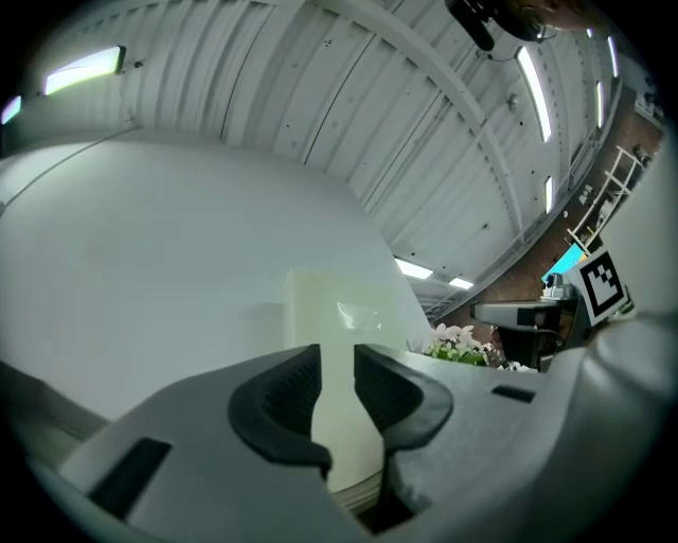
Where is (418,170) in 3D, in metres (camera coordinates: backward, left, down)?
(-1.475, -0.856, -1.085)

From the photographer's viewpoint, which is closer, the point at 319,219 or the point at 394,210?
the point at 319,219

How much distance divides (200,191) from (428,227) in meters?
2.533

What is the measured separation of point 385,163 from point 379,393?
5.754 feet

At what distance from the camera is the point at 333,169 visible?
1.331 metres

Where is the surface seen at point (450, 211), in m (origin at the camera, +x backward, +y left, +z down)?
(-1.987, -1.608, -0.848)

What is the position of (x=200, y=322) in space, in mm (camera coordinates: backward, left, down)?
(-228, 253, 97)

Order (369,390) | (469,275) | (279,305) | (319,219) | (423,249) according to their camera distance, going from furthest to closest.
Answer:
(469,275) → (423,249) → (319,219) → (279,305) → (369,390)

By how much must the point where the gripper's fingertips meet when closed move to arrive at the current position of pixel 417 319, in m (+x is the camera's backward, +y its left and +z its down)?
(-0.428, -0.276, 0.130)

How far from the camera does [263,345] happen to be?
10.44 inches

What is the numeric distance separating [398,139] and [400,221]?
3.335 ft

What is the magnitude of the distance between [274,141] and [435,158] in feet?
5.284

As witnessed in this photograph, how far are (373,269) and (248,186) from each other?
0.638 metres

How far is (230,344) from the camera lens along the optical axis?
236 mm

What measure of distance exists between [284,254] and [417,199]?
1921 millimetres

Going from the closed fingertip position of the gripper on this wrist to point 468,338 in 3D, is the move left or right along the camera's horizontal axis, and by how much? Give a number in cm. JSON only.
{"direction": "right", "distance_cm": 29.1}

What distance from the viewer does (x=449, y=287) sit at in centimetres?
374.4

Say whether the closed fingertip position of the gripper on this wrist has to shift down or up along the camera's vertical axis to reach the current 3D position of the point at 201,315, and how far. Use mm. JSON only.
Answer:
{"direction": "down", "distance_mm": 32}

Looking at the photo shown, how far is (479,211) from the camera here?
205.7 cm

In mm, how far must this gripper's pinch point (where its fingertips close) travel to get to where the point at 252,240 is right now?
423

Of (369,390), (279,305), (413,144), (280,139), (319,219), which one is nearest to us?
(369,390)

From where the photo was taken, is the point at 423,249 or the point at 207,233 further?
the point at 423,249

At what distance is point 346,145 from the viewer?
3.893ft

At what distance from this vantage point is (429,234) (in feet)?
7.511

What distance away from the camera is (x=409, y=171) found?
1.474m

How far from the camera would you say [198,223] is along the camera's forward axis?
1.156 feet
